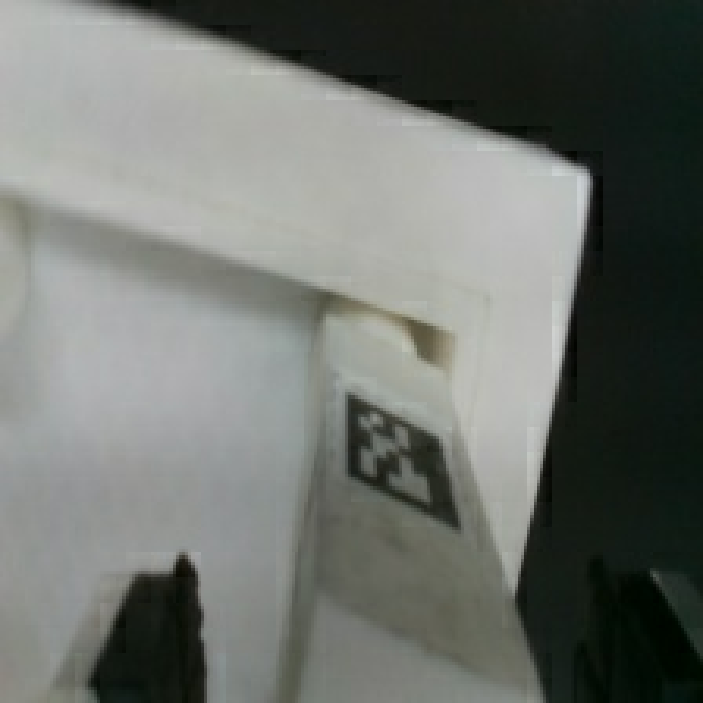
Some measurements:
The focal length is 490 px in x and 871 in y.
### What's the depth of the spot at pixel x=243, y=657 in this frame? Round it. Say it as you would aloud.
seven inches

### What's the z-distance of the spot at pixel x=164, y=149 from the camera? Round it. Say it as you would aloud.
four inches

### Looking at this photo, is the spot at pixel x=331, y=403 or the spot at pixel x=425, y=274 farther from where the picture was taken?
the spot at pixel x=425, y=274

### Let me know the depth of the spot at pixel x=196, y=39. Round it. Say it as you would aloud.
four inches

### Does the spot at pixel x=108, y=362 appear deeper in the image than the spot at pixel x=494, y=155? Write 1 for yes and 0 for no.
1

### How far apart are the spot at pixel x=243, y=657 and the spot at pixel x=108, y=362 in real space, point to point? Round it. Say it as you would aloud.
three inches

